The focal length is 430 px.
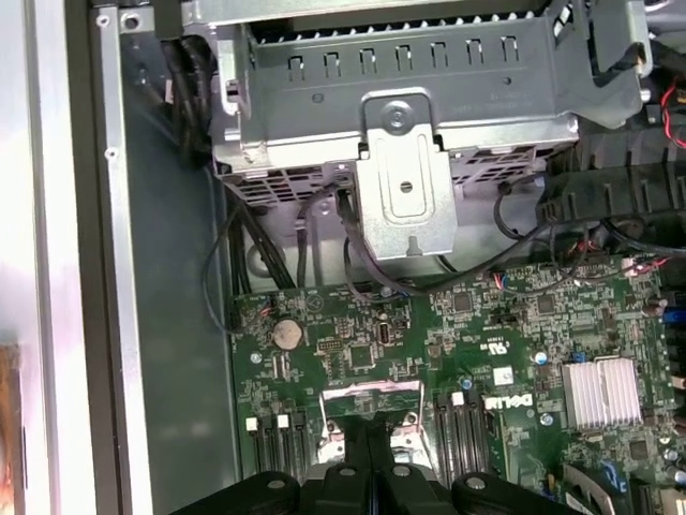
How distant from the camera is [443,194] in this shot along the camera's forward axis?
0.219 metres

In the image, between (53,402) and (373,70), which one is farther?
(53,402)

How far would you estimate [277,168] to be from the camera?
0.226 m

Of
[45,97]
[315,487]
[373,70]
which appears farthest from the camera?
[45,97]

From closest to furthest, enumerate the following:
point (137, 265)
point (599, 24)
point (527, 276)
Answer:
point (137, 265) < point (599, 24) < point (527, 276)

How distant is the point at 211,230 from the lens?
28.5cm

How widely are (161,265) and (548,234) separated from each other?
9.98 inches

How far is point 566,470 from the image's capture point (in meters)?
0.266

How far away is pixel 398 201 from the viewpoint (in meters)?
0.219

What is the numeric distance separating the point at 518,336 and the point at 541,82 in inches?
6.52

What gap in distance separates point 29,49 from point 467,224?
36.7 cm

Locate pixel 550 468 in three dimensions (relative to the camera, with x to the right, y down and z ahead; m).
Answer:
(0.145, 0.142, 0.291)

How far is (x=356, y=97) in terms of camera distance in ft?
0.729

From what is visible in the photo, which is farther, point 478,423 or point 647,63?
point 478,423

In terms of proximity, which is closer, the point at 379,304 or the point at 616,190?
the point at 616,190

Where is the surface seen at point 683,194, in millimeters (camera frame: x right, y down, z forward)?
(184, -37, 227)

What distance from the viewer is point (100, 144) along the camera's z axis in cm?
15.2

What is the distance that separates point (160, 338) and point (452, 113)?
0.593 feet

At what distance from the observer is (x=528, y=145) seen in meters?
0.227

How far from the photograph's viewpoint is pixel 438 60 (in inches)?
8.77

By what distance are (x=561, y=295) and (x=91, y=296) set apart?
286mm

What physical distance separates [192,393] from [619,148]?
25.7 centimetres

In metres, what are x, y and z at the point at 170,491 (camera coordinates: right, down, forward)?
(-0.069, 0.093, 0.170)
